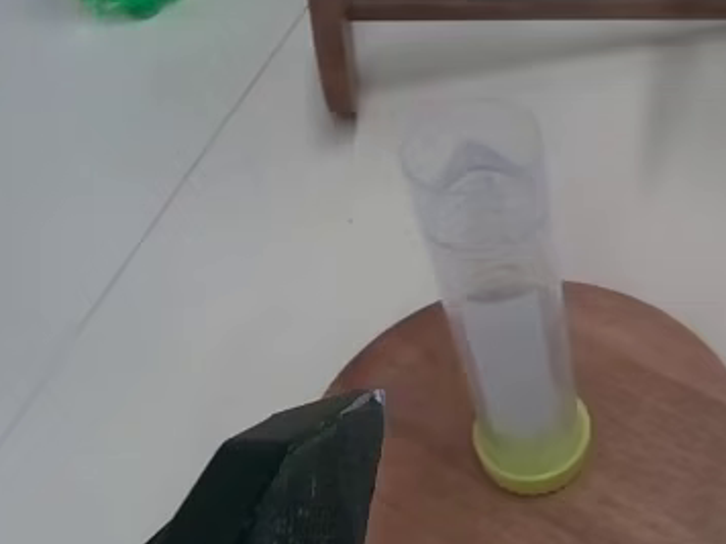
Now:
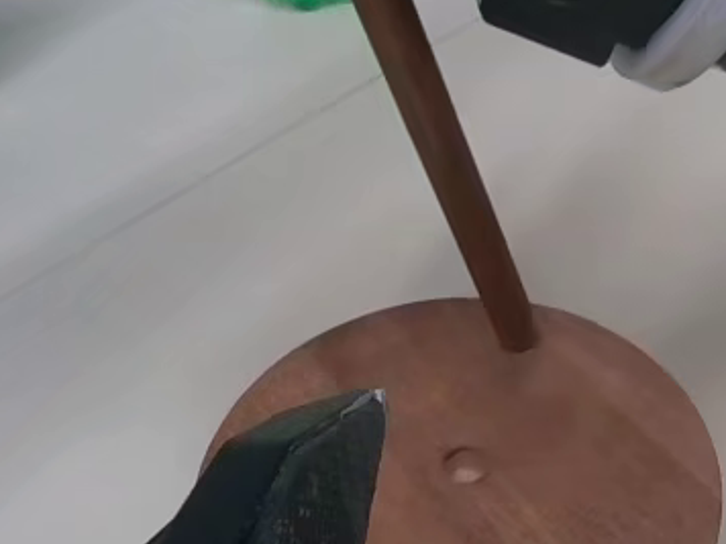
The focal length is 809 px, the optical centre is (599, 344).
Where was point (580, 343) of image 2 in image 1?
[576, 301]
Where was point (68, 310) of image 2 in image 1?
[76, 419]
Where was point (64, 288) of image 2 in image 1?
[59, 397]
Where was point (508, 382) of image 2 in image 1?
hidden
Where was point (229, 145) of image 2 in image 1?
[142, 194]
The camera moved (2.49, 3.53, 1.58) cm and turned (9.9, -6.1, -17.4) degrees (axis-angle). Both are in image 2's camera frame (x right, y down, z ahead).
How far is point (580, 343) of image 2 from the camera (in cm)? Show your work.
Same point in image 1: (576, 301)
Lens distortion: small
With the camera's turn undone = (576, 301) rotated by (-9.9, 6.1, 17.4) degrees = (654, 447)
Disparity in y = 447 - 343 = 104 px
Pixels from centre = 447 - 344 = 103 px
Depth = (focal length × move down - pixels from centre × move ahead) / disparity = (809 × 3.53 - 103 × 1.58) / 104 = (2855.77 - 162.74) / 104 = 2693.03 / 104 = 25.9 cm
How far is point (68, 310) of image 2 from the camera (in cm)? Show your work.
Same point in image 1: (76, 419)
Lens distortion: too large to triangulate
Depth by eye ≈ 27.7 cm
